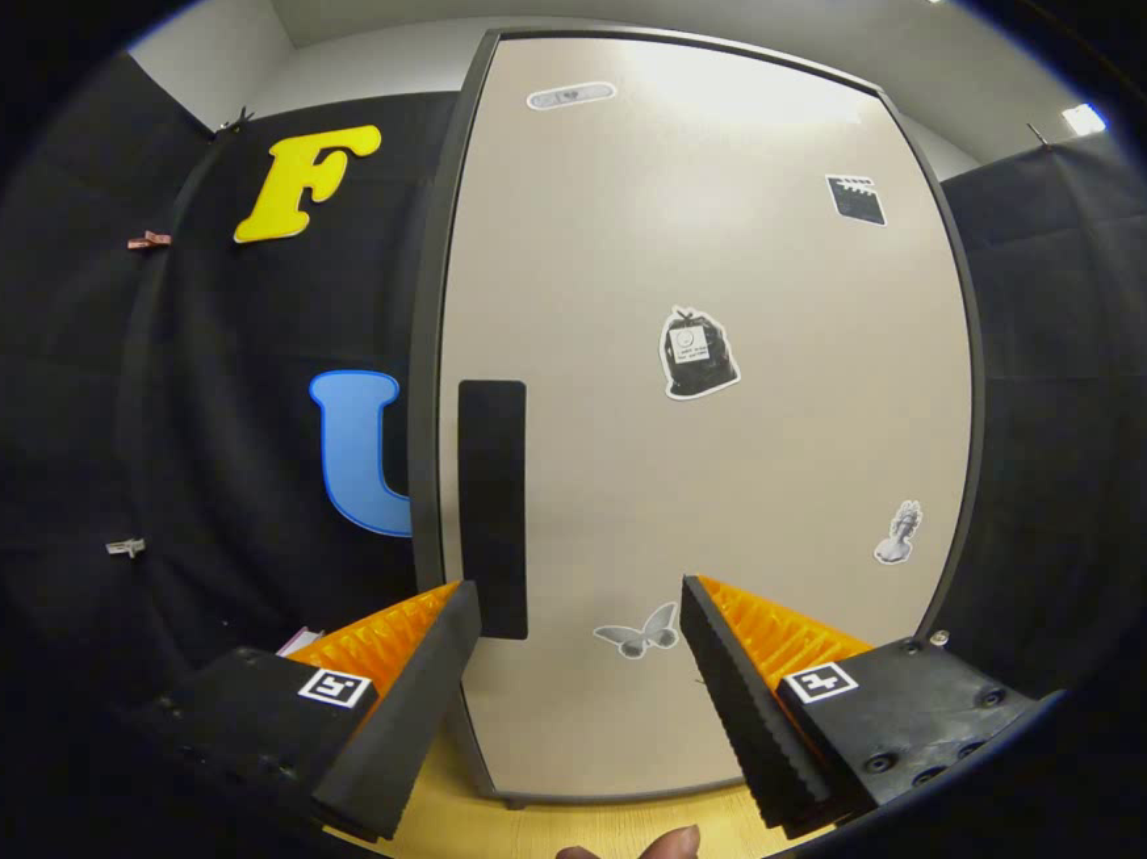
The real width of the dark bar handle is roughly 3.1 centimeters.
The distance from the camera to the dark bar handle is 19.6 centimeters.
